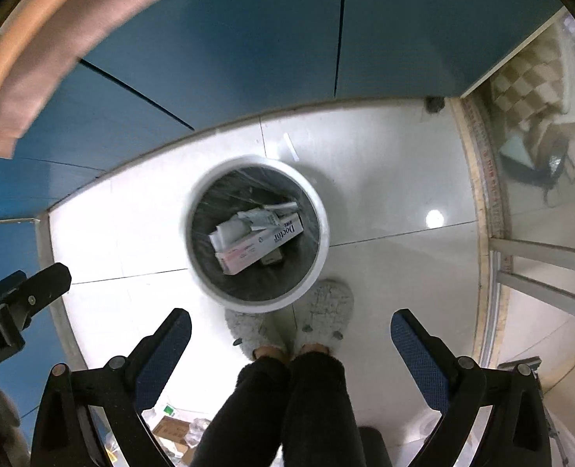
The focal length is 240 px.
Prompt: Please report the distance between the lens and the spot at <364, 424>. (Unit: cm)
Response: 63.4

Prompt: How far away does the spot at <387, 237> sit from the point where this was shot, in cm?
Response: 60.2

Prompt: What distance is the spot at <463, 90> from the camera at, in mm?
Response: 412

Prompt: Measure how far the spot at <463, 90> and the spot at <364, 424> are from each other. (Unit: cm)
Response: 107.0

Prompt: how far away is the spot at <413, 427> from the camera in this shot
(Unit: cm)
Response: 61.2

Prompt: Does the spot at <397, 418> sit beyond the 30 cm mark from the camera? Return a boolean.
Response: True

